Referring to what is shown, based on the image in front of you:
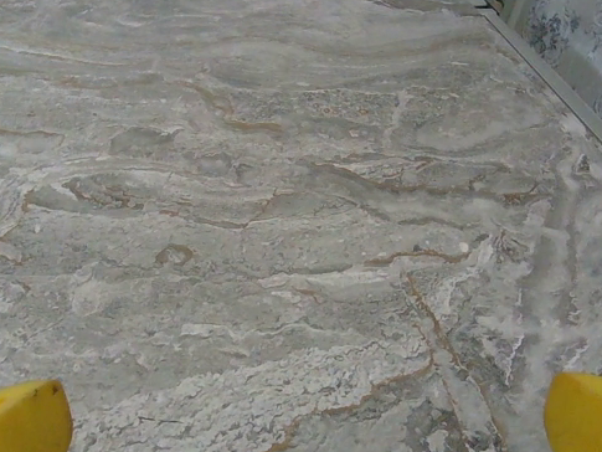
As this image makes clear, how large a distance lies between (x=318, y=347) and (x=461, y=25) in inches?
11.05

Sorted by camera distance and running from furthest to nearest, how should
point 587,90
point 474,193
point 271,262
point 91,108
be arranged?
point 587,90 → point 91,108 → point 474,193 → point 271,262

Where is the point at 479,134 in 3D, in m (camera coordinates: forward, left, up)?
(0.266, -0.099, 0.051)

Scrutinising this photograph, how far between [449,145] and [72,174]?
19.1 centimetres

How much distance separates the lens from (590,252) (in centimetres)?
21.5

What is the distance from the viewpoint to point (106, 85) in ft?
0.91

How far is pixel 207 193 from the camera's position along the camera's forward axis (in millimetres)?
225

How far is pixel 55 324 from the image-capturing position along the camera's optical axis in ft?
0.58

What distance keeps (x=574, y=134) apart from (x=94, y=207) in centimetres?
25.7

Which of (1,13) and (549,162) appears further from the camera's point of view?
(1,13)

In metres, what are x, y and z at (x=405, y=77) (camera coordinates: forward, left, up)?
(0.299, -0.065, 0.092)

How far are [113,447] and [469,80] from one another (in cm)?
27.6

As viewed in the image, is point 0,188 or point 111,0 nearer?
point 0,188

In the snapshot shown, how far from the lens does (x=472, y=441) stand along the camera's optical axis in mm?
159

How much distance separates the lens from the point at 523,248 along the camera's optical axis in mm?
214

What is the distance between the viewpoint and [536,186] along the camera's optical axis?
9.48 inches

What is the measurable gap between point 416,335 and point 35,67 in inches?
10.34

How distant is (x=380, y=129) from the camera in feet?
0.87

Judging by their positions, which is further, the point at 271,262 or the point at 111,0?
the point at 111,0

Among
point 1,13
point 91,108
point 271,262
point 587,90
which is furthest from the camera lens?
point 587,90

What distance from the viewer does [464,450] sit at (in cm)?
15.7

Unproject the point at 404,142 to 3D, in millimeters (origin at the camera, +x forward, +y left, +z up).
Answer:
(258, -55, 45)

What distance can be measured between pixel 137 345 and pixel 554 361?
0.15 m
